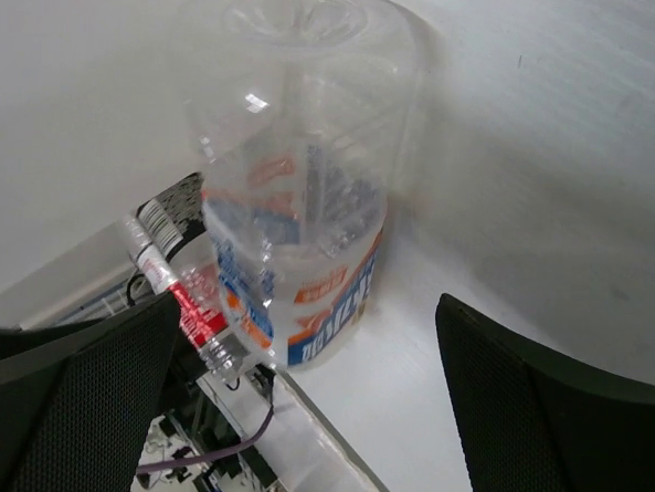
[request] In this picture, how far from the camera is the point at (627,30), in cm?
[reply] About 9.1 centimetres.
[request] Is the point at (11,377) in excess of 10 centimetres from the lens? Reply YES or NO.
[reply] NO.
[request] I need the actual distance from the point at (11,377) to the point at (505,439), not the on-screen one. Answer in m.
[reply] About 0.097 metres.
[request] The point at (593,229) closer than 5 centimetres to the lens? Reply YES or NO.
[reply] NO.
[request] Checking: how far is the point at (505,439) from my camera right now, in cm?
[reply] About 9.1 centimetres.
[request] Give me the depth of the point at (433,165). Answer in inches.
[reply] About 5.9 inches.
